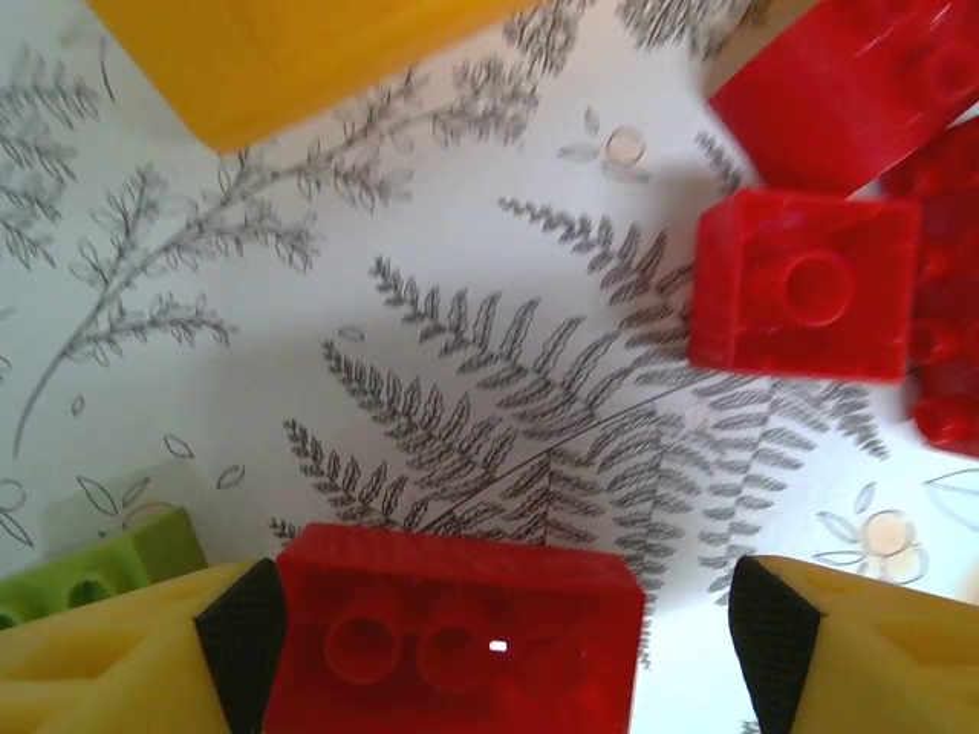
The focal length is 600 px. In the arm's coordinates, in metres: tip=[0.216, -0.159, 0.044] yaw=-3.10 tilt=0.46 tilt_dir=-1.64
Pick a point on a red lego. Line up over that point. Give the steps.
Red lego: pixel (422, 633)
Where the gripper would land: (504, 576)
Offset right in the picture ≈ -0.013 m
Offset up in the picture ≈ -0.007 m
Picture right, in the arm's axes = (cos(yaw), sin(yaw)) = (cos(-3.10), sin(-3.10)) = (-0.999, -0.042)
Picture up, in the arm's axes = (-sin(yaw), cos(yaw)) = (0.042, -0.999)
Move = offset right × picture right + offset up × picture up = -0.013 × (-0.999, -0.042) + (-0.007) × (0.042, -0.999) = (0.013, 0.008) m
Target = tip + move = (0.216, -0.159) + (0.013, 0.008) = (0.229, -0.151) m
Length of the move = √(0.013² + 0.008²) = 0.015 m
Already lined up (within 0.02 m)? 0.015 < 0.02, so yes
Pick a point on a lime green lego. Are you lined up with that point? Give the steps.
Lime green lego: pixel (158, 551)
Where the gripper would land: (504, 576)
Offset right in the picture ≈ -0.064 m
Offset up in the picture ≈ 0.002 m
Picture right, in the arm's axes = (cos(yaw), sin(yaw)) = (cos(-3.10), sin(-3.10)) = (-0.999, -0.042)
Picture up, in the arm's axes = (-sin(yaw), cos(yaw)) = (0.042, -0.999)
Move = offset right × picture right + offset up × picture up = -0.064 × (-0.999, -0.042) + 0.002 × (0.042, -0.999) = (0.064, 0.001) m
Target = tip + move = (0.216, -0.159) + (0.064, 0.001) = (0.280, -0.158) m
Length of the move = √(0.064² + 0.001²) = 0.064 m
Lined up (within 0.02 m)? 0.064 ≥ 0.02, so no
